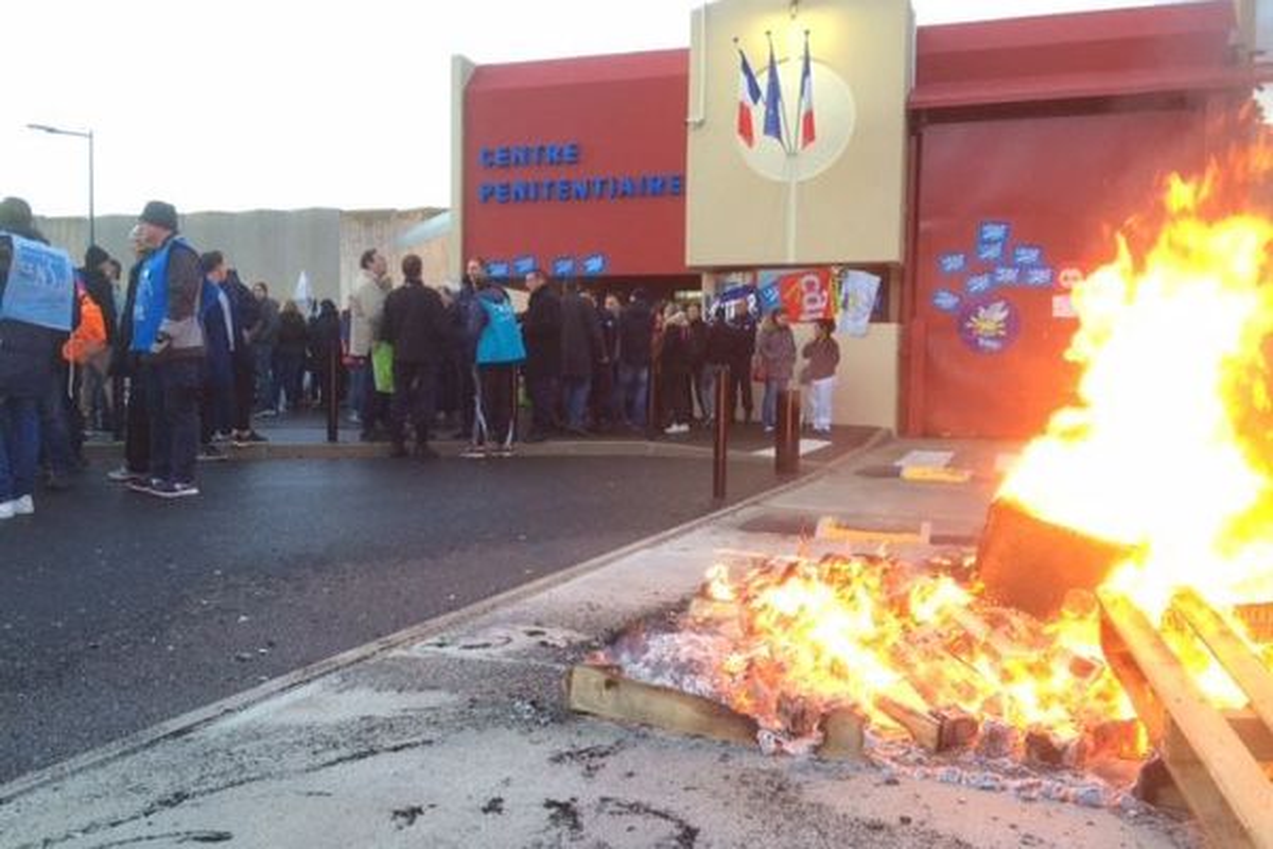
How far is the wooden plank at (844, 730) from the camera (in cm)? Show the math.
Endpoints: (841, 707), (841, 759)
Physical size: about 14.7 cm
Size in pixels = 759 - 707 = 52 px
Focal length: about 1160 px
Distance from the camera = focal length * physical size / size in pixels = 1160 * 14.7 / 52 = 327.9 cm
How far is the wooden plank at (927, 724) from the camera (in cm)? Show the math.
Endpoints: (877, 707), (977, 731)
Physical size: about 29.1 cm
Size in pixels = sqrt((977 - 877)^2 + (731 - 707)^2) = 103 px
Distance from the camera = focal length * physical size / size in pixels = 1160 * 29.1 / 103 = 327.7 cm
